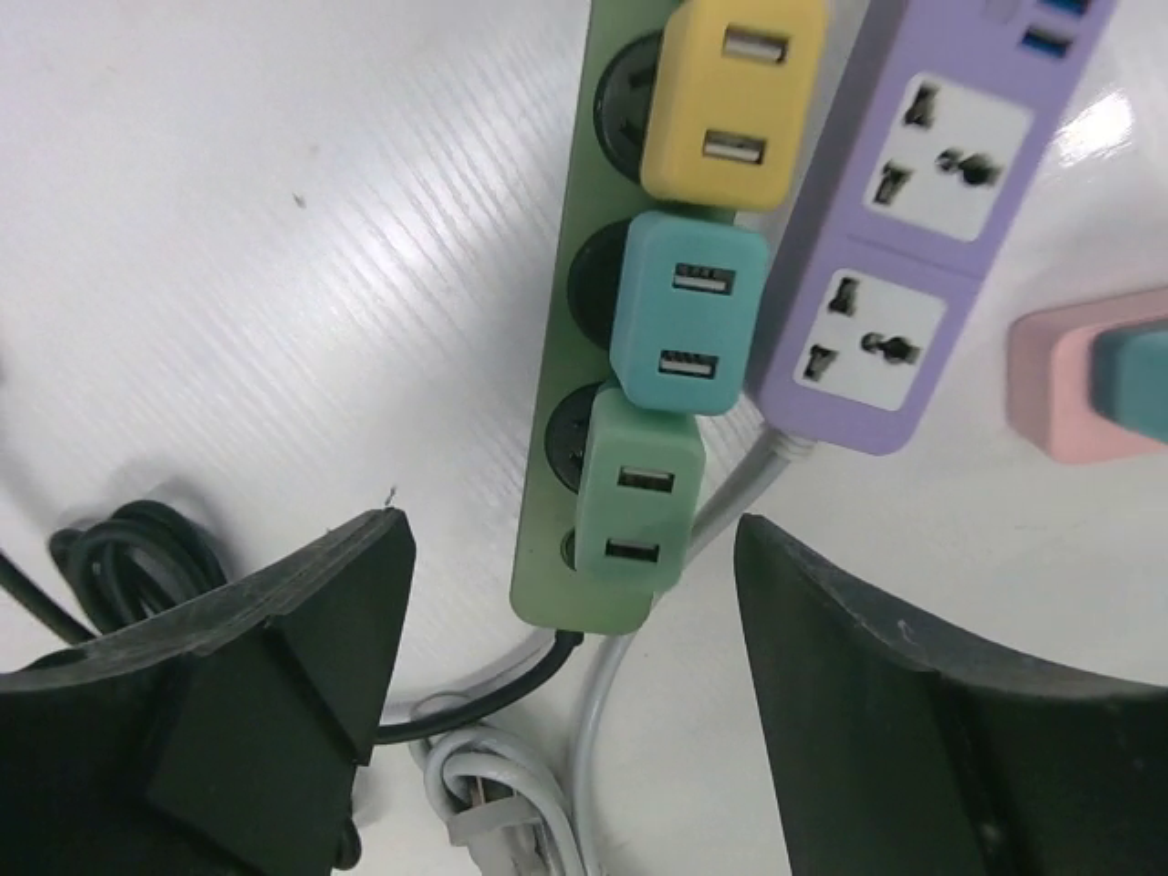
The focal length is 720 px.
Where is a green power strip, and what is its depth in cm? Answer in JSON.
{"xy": [544, 572], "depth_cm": 22.6}
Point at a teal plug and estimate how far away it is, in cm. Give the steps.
Location: (685, 329)
Edges: (668, 412), (702, 221)
Apparent size = sqrt((702 - 668)**2 + (412 - 221)**2) = 194 px
Physical size ~ 4.0 cm
Depth = focal length * physical size / apparent size = 720 * 4.0 / 194 = 14.8 cm
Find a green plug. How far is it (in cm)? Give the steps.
Location: (637, 499)
Edges: (580, 480), (697, 498)
Apparent size = sqrt((697 - 580)**2 + (498 - 480)**2) = 118 px
Physical size ~ 2.7 cm
Depth = focal length * physical size / apparent size = 720 * 2.7 / 118 = 16.5 cm
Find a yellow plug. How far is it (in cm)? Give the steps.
Location: (729, 101)
Edges: (655, 84), (806, 111)
Apparent size = sqrt((806 - 655)**2 + (111 - 84)**2) = 153 px
Physical size ~ 3.1 cm
Depth = focal length * physical size / apparent size = 720 * 3.1 / 153 = 14.6 cm
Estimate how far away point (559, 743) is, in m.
0.287
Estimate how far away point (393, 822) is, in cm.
30.5
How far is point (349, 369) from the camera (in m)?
0.230
